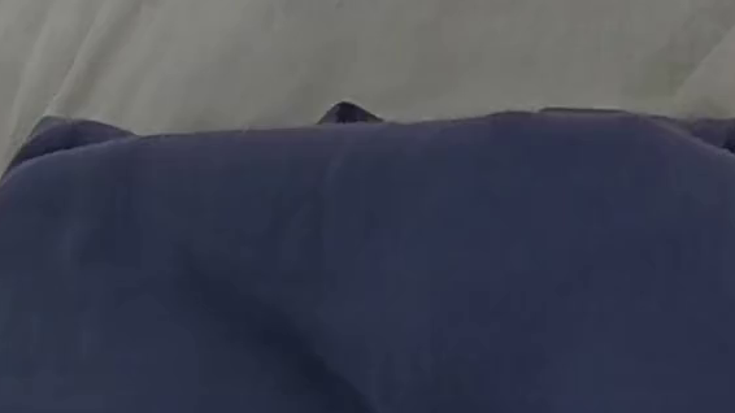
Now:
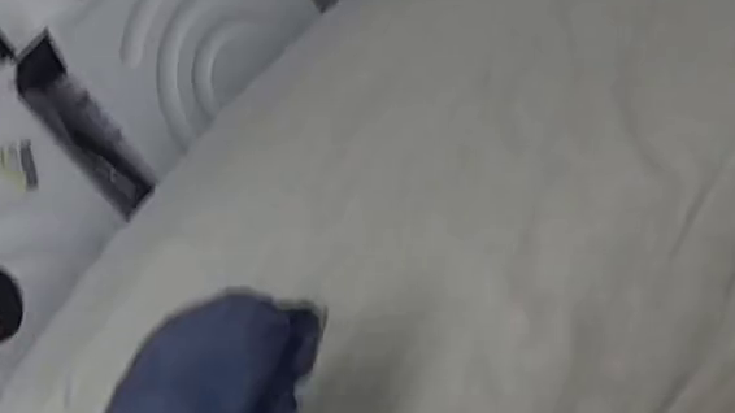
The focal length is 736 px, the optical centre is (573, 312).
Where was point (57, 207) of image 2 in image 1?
out of view
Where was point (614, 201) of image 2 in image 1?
out of view
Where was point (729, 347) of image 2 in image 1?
[93, 62]
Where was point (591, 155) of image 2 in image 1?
out of view
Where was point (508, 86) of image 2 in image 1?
out of view
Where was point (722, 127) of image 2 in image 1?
out of view
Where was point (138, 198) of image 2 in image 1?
out of view
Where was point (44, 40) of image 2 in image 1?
out of view
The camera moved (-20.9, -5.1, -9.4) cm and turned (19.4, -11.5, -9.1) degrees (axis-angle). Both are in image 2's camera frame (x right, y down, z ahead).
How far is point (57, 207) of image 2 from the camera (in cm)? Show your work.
In image 1: out of view, so can't triangulate
Depth by eye ≈ 106.1 cm
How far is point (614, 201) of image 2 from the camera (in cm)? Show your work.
In image 1: out of view, so can't triangulate
Depth by eye ≈ 51.1 cm
